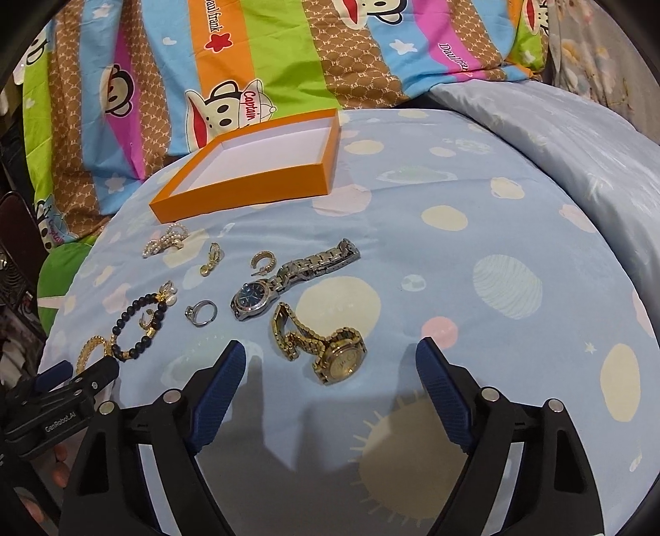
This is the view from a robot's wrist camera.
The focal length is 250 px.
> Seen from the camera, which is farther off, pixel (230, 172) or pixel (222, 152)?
Pixel (222, 152)
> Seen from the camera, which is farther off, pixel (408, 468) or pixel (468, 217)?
Pixel (468, 217)
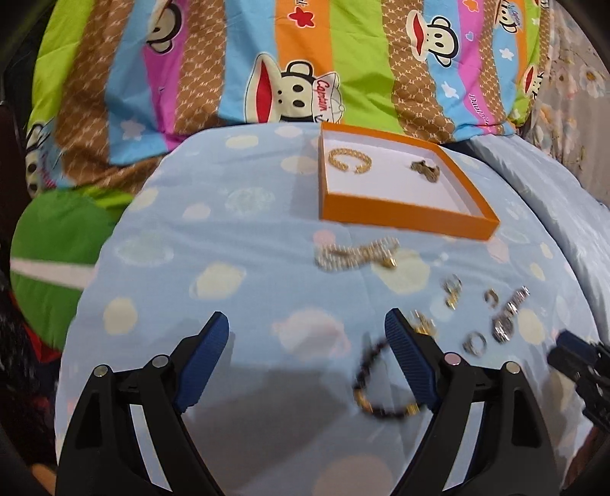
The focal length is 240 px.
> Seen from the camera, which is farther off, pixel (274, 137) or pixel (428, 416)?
Pixel (274, 137)
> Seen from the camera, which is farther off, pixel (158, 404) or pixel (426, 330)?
Pixel (426, 330)
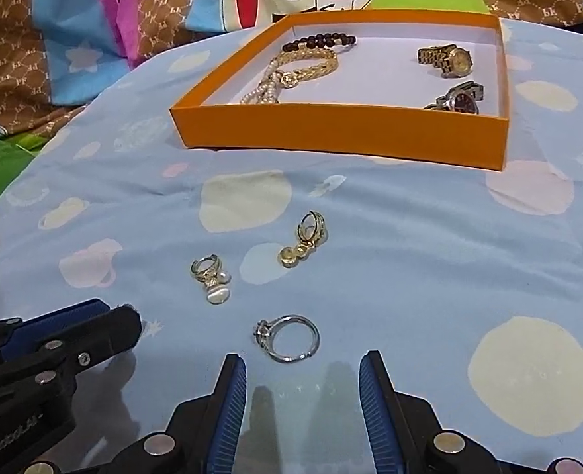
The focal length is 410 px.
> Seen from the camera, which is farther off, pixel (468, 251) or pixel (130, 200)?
Pixel (130, 200)
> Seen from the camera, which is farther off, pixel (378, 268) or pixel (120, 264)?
Pixel (120, 264)
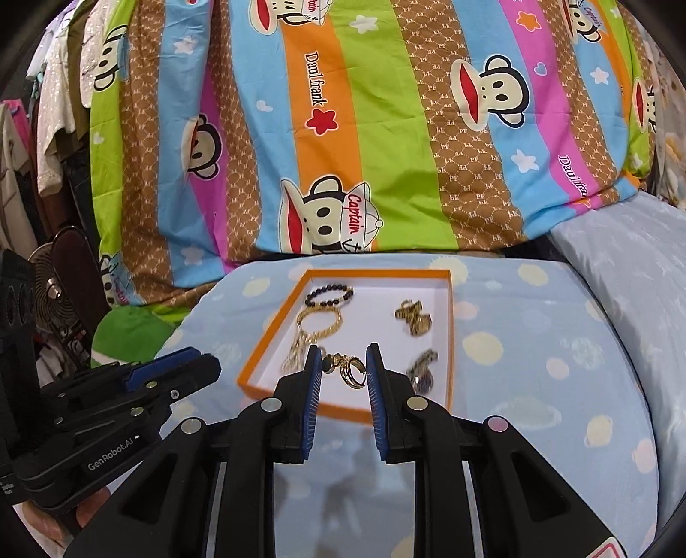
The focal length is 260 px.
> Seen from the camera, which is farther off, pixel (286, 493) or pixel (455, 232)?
Pixel (455, 232)
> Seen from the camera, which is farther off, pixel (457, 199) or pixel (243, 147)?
Pixel (243, 147)
